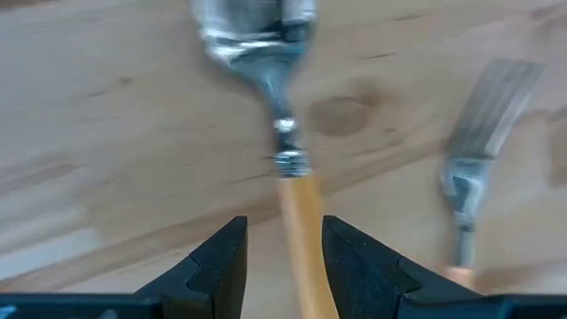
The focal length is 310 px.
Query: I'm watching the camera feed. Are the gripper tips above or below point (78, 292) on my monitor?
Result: Above
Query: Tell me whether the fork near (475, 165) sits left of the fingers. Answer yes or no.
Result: No
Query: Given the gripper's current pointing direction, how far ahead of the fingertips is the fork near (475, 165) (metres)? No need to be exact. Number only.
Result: 0.05
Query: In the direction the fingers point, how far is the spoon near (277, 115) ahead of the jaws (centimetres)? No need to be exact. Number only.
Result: 3
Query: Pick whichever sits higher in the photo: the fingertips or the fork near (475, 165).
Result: The fork near (475, 165)
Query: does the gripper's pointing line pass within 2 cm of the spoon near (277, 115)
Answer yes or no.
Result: No
